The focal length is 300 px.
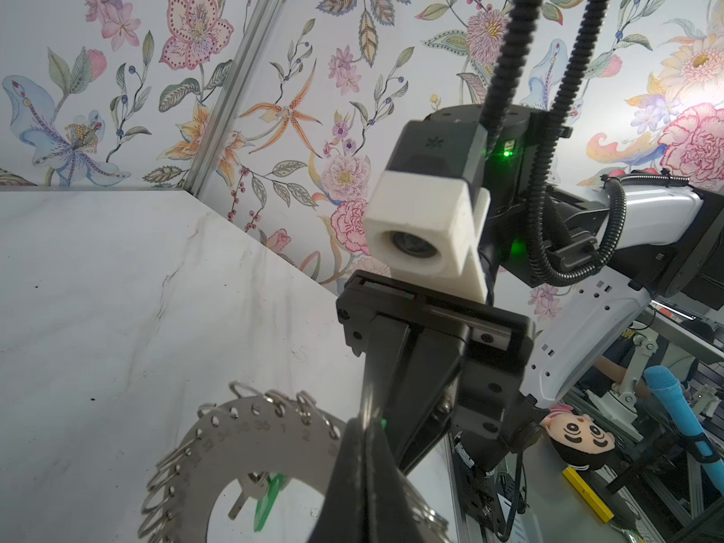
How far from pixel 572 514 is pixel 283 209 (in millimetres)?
828

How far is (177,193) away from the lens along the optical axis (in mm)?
685

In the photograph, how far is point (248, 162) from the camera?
2.518ft

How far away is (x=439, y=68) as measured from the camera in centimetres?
65.7

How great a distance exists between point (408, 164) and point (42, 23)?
0.558 meters

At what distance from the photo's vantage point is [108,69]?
469mm

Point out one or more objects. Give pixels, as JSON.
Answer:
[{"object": "flat grey disc", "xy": [235, 441]}]

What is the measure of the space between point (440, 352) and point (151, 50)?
2.183ft

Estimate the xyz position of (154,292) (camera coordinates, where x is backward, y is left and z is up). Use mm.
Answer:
(-409, 276, -25)

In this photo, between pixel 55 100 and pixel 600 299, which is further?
pixel 55 100

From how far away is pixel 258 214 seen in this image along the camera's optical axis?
794mm

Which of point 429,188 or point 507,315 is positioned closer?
point 429,188

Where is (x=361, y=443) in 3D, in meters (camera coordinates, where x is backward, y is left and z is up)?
(-0.082, 0.000, -0.042)

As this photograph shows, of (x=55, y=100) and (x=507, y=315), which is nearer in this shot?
(x=507, y=315)

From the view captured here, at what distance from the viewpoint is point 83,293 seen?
1.136 feet

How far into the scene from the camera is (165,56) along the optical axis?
0.539m

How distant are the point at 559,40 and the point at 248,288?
0.773 meters

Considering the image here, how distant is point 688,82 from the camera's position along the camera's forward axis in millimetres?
595
